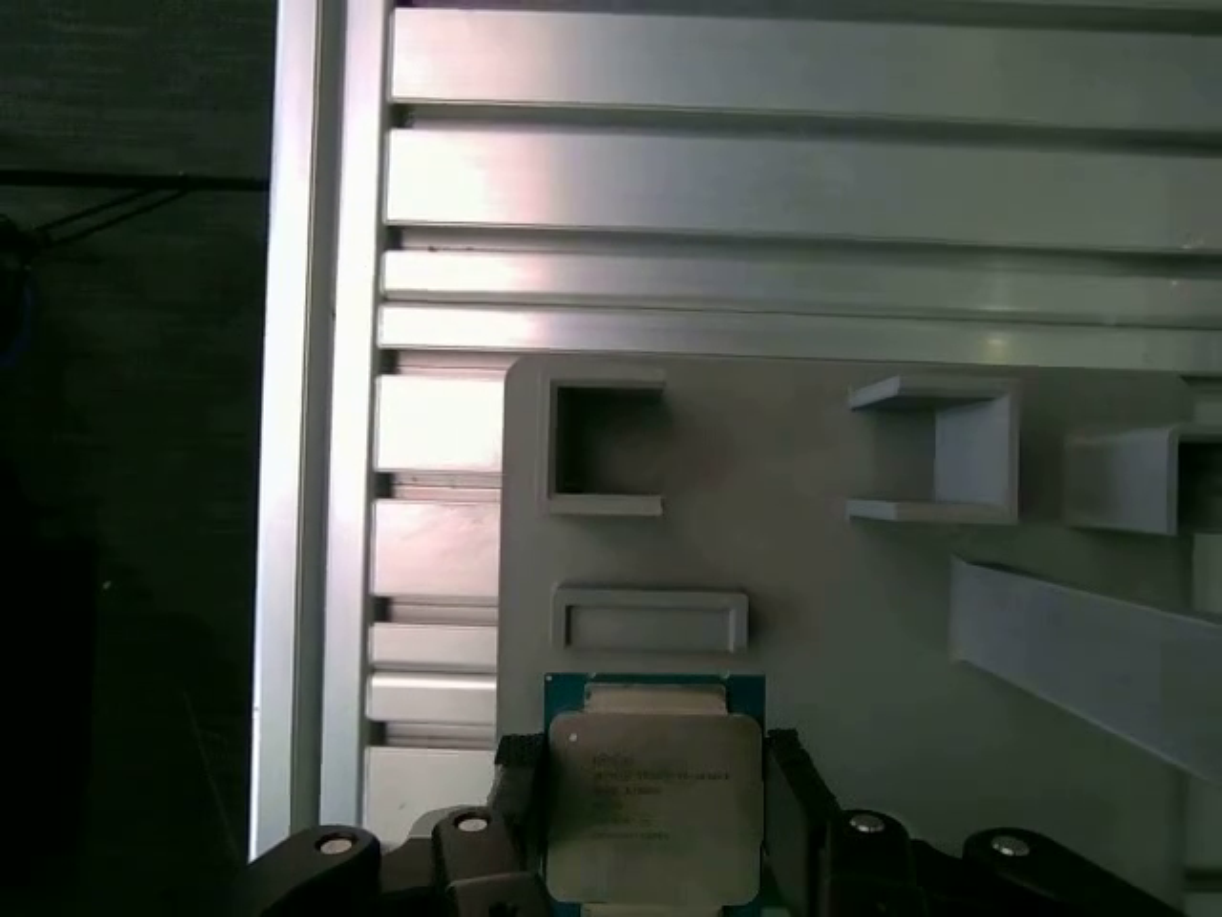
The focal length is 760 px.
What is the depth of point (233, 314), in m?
1.103
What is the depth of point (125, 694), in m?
1.087
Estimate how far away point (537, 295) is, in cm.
24.6
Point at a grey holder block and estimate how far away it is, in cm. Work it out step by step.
Position in the image: (1152, 478)
Endpoints: (1143, 428), (1143, 532)
Apparent size = 532 - 428 = 104 px
Actual size ≈ 2.8 cm
Distance from the camera = focal length * actual size / apparent size = 760 * 2.8 / 104 = 20.5 cm
